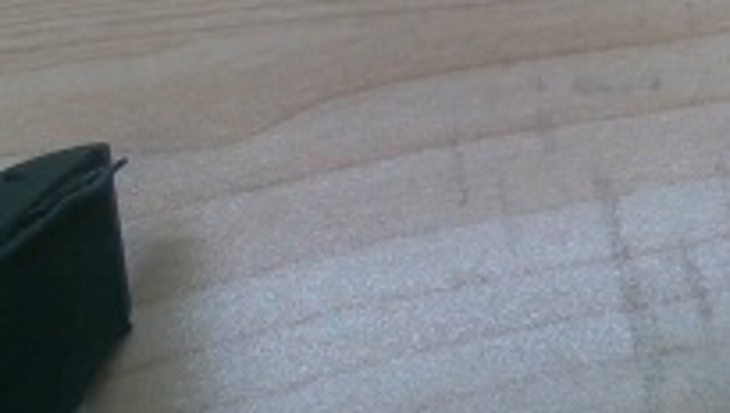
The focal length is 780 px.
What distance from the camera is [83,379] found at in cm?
8.4

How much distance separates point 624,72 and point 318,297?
58 mm

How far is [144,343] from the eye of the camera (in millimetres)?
107

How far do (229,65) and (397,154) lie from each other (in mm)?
30

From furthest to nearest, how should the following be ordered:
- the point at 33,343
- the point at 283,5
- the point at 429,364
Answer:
the point at 283,5
the point at 429,364
the point at 33,343

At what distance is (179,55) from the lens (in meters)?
0.122

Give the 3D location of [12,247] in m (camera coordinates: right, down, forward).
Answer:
(-0.031, 0.003, 0.070)

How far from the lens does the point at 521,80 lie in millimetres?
117

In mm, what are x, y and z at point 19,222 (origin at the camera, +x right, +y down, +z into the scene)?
(-31, 1, 73)

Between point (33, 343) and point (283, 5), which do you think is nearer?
point (33, 343)

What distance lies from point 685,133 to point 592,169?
16 millimetres

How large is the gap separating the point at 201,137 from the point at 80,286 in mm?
41

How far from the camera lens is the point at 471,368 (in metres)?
0.103

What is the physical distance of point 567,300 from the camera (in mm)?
105

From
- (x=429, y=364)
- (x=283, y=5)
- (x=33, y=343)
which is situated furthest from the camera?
(x=283, y=5)

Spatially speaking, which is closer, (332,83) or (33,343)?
(33,343)

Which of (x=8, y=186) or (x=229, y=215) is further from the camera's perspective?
(x=229, y=215)

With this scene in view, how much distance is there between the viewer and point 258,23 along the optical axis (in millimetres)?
123

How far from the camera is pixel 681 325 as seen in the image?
103 millimetres

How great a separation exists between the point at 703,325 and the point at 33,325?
0.267 ft

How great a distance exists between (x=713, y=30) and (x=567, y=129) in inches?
1.20

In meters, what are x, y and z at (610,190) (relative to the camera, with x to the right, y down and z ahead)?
(0.036, -0.002, 0.110)

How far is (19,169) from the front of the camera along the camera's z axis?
3.25 inches
